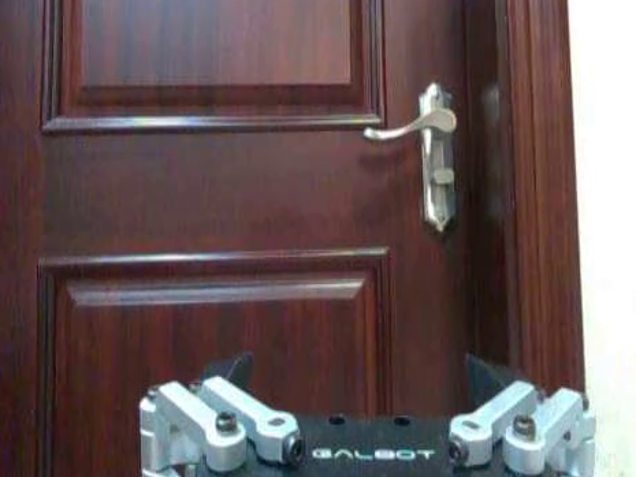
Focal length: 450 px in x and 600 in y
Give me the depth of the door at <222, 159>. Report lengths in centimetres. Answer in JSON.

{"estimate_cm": 57.7}

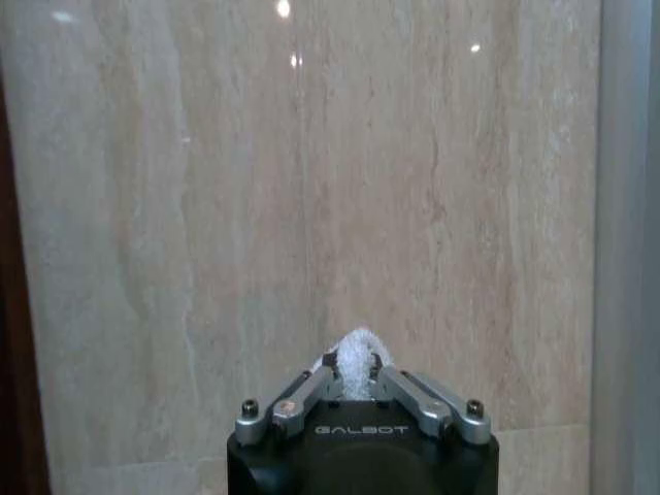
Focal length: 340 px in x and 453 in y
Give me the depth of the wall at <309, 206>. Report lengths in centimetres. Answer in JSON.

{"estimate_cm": 29.3}

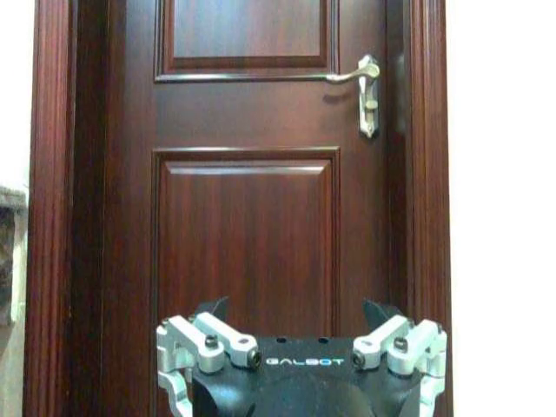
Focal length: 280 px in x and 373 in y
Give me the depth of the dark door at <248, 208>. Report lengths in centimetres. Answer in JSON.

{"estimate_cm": 65.3}

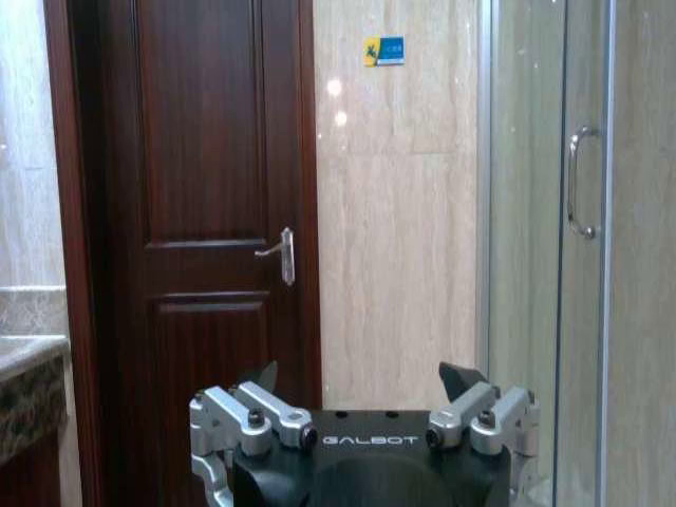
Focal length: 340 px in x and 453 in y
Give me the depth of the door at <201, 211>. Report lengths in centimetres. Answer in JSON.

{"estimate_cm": 118.7}

